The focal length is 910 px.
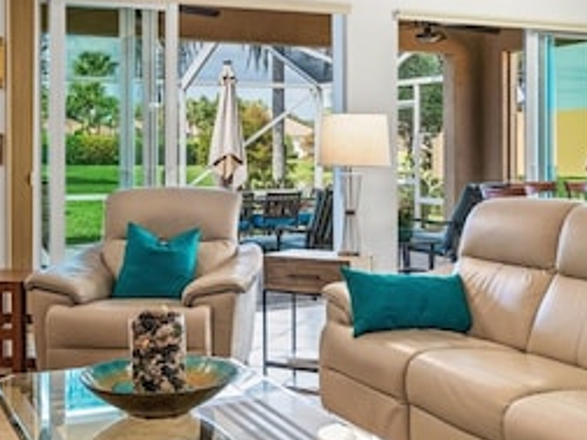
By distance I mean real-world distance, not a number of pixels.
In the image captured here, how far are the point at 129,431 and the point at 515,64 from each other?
8603mm

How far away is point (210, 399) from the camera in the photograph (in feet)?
8.94

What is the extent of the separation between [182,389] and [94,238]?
3737mm

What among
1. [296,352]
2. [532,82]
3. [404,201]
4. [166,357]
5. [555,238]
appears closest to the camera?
[166,357]

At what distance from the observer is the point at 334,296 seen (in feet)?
12.9

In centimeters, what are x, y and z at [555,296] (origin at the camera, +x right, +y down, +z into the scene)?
(99, 29, 347)

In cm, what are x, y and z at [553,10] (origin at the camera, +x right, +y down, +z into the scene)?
(221, -178, 762)

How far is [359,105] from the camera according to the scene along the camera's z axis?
685 cm

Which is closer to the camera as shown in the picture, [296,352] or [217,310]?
[217,310]

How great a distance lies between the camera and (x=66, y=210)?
598cm

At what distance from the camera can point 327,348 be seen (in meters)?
3.87

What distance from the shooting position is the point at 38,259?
588 centimetres

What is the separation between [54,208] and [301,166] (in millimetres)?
5784

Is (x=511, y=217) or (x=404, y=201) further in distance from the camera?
(x=404, y=201)

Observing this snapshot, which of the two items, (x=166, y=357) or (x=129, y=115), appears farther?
(x=129, y=115)

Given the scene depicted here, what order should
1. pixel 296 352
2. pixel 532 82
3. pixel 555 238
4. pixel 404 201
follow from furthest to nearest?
pixel 404 201
pixel 532 82
pixel 296 352
pixel 555 238

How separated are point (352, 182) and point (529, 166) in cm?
313

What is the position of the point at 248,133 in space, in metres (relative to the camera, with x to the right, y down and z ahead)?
(-0.56, -1.07, 11.22)

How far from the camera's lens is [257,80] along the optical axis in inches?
441

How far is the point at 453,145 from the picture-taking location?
35.4 feet

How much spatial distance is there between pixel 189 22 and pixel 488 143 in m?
4.22

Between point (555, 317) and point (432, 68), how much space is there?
8.30 metres

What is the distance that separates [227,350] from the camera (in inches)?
166
